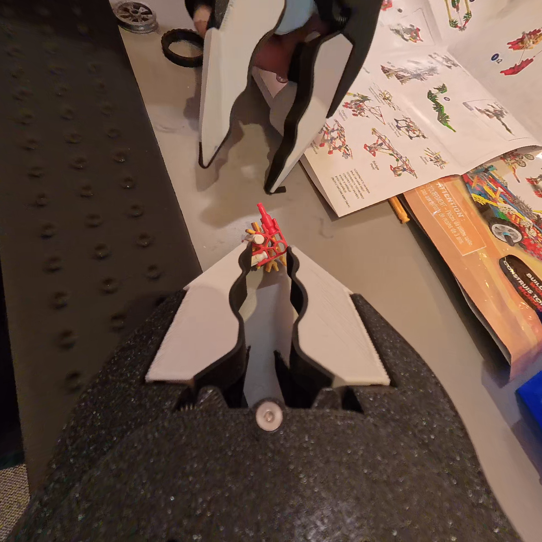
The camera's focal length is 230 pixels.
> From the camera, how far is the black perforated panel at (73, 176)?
Roughly 145 mm from the viewpoint.
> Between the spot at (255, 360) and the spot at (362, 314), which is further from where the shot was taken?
The spot at (255, 360), I'd say.
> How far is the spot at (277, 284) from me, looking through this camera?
It's about 166 mm away.
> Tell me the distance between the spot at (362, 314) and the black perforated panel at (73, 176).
I get 187 mm.
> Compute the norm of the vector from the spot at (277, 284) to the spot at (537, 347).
I'd say 197 mm.
